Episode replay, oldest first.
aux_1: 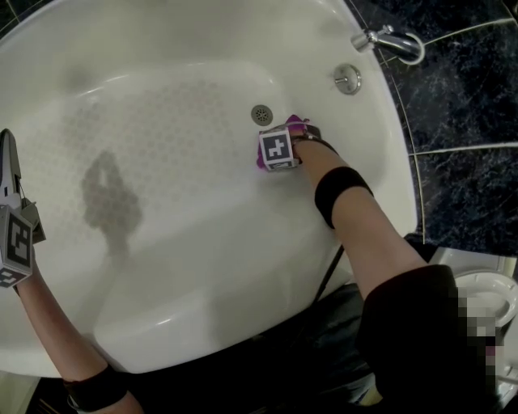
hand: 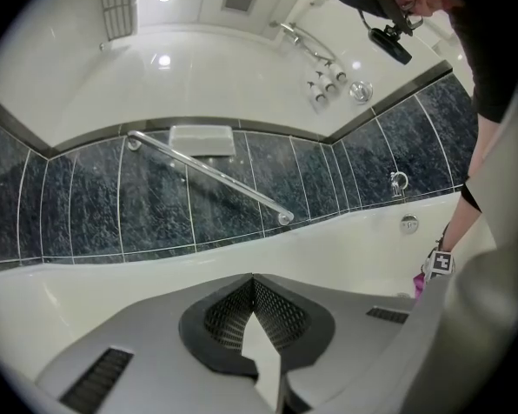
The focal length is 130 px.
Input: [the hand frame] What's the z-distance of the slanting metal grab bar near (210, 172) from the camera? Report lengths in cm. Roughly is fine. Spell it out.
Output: thirty-three centimetres
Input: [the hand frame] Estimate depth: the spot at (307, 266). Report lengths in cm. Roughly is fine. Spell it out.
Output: forty-three centimetres
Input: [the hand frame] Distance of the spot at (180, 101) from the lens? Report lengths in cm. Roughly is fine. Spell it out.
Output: thirty-nine centimetres
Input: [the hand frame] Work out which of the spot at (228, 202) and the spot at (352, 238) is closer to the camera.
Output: the spot at (228, 202)
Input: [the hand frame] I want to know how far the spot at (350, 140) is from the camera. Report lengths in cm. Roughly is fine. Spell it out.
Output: sixty-one centimetres
